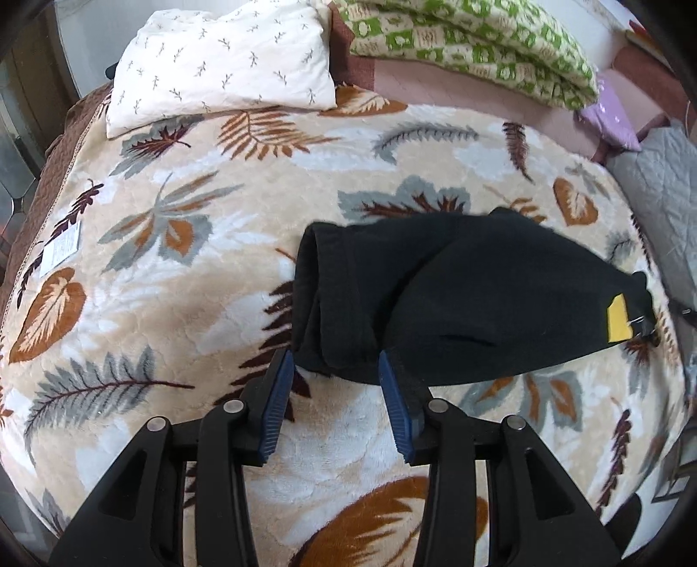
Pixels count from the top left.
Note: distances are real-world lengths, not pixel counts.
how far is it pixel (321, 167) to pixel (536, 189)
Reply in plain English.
About 0.316 metres apart.

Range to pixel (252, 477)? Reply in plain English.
I'd estimate 0.132 metres.

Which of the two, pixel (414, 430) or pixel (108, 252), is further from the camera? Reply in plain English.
Looks like pixel (108, 252).

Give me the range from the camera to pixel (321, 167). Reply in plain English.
Its depth is about 0.278 metres.

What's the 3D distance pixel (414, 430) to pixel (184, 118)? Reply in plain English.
It's about 0.466 metres.

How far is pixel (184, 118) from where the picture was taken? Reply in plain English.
Depth: 0.310 metres.

